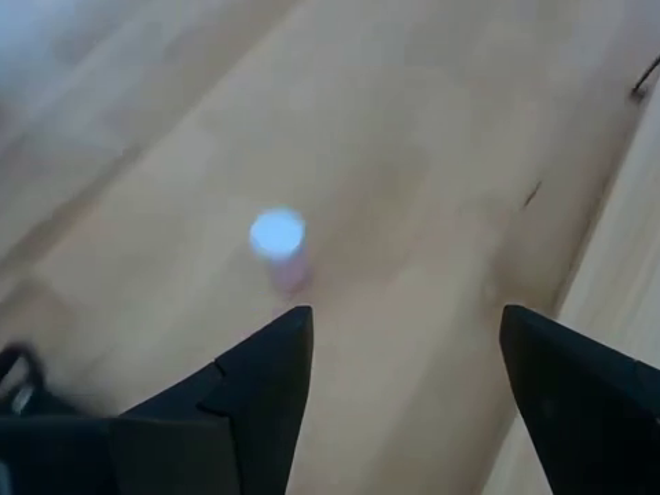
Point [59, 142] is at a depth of 12.8 inches.
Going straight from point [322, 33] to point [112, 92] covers 6.6 inches.
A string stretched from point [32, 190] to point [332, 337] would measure 8.8 inches.
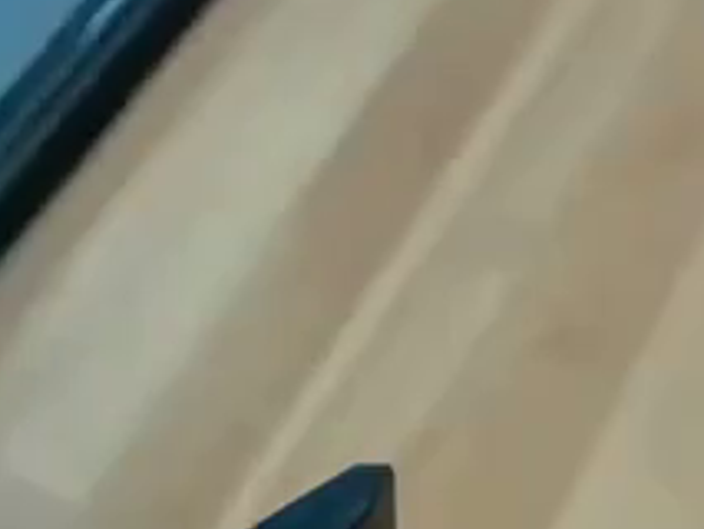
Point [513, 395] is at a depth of 12.4 inches.
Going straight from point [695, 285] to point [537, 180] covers 2.8 inches.
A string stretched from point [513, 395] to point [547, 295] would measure 1.4 inches.
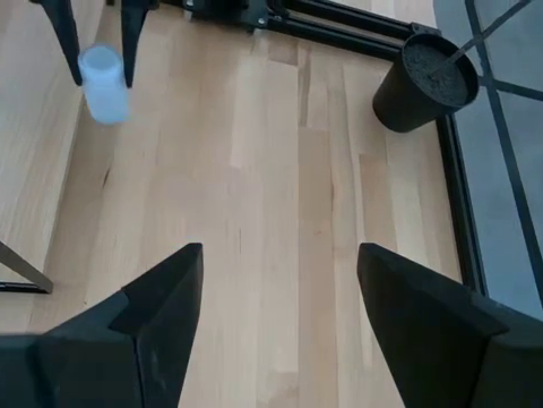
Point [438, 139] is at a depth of 24.0 inches.
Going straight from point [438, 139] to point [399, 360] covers 23.4 inches.
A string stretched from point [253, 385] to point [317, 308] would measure 4.5 inches.
